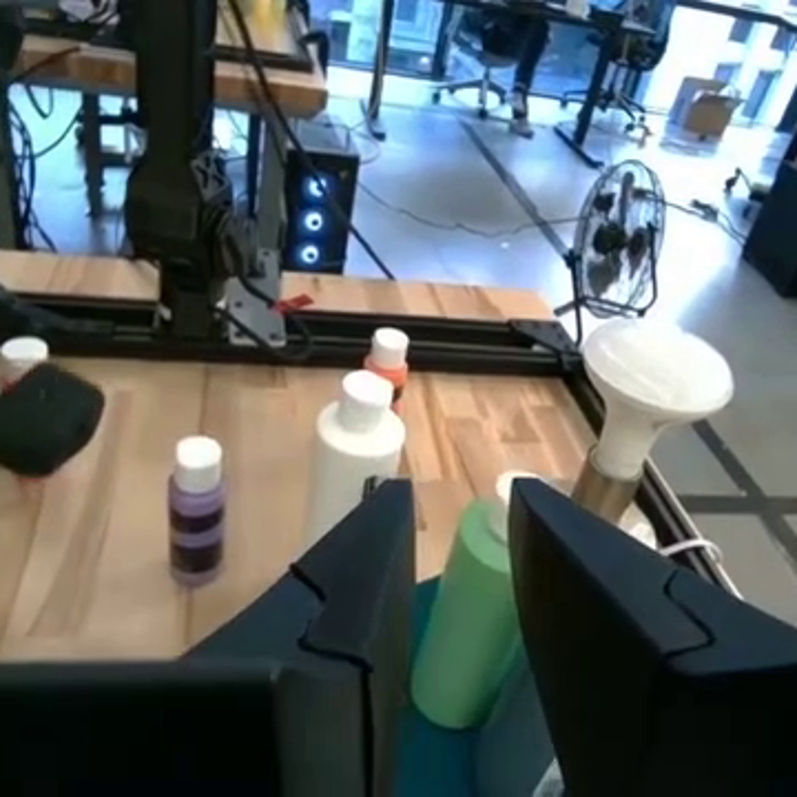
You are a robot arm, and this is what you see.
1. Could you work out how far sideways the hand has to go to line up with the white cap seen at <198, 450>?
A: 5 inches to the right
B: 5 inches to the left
B
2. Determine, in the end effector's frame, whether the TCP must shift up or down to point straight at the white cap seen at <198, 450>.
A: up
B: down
B
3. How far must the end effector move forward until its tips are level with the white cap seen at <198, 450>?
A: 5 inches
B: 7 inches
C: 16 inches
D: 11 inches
D
